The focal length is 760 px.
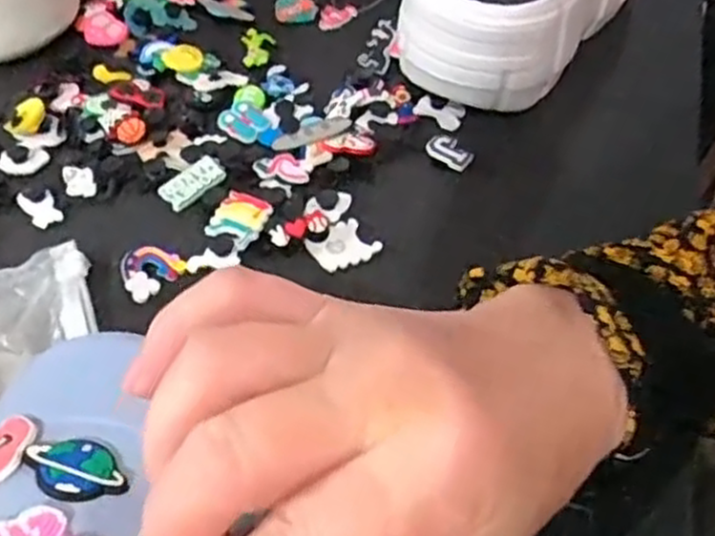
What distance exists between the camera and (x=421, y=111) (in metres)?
0.44

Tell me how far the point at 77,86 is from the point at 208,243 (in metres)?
0.16

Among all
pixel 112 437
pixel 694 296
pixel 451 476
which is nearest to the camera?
pixel 451 476

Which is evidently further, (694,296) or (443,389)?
(694,296)

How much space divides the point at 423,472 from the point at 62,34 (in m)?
0.43

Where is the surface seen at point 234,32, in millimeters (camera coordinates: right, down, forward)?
(-82, -156, 502)

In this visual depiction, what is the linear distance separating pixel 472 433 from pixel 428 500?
0.65 inches

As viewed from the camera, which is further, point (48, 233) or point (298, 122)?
point (298, 122)

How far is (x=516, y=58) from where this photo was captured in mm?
389

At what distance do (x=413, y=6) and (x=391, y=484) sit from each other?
302mm

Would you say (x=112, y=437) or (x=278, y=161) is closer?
(x=112, y=437)

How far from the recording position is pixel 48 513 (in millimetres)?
189

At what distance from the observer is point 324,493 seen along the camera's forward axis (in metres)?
0.16

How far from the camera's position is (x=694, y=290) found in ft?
0.80

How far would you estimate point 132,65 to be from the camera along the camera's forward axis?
0.46 metres

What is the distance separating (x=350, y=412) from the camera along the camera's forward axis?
0.530ft

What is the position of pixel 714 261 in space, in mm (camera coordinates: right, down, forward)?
(127, -2, 268)

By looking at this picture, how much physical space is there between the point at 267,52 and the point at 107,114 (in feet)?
0.36

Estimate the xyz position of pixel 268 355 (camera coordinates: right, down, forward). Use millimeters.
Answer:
(-20, 20, 174)

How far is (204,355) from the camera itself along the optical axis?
0.564 ft

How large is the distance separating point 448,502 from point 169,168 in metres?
0.30

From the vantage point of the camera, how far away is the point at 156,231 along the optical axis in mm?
382

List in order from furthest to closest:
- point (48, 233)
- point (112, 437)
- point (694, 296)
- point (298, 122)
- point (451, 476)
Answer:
point (298, 122) > point (48, 233) > point (694, 296) > point (112, 437) > point (451, 476)
